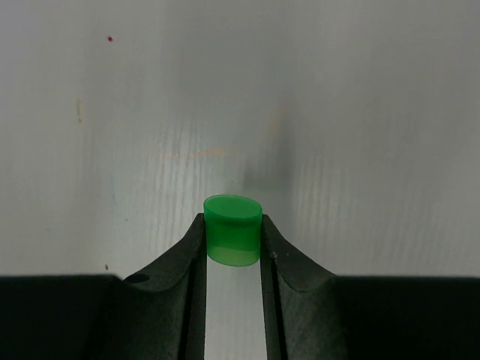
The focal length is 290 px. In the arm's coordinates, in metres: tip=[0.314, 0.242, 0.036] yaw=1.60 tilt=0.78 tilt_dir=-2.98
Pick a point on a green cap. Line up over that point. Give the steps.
Green cap: at (232, 215)
Going straight down, the gripper lands at: (234, 221)
Error right in the image ≈ 0.002 m
Error up in the image ≈ 0.007 m
Image right, in the arm's axes = (cos(yaw), sin(yaw)) = (cos(1.60), sin(1.60)) = (-0.029, 1.000)
Image up, in the arm's axes = (-sin(yaw), cos(yaw)) = (-1.000, -0.029)
Move = error right × image right + error up × image up = 0.002 × (-0.029, 1.000) + 0.007 × (-1.000, -0.029) = (-0.007, 0.002) m
New position = tip + move = (0.314, 0.242) + (-0.007, 0.002) = (0.307, 0.244) m
Length of the move = √((-0.007)² + 0.002²) = 0.007 m
Lined up to begin with (within 0.02 m)? 0.007 < 0.02, so yes
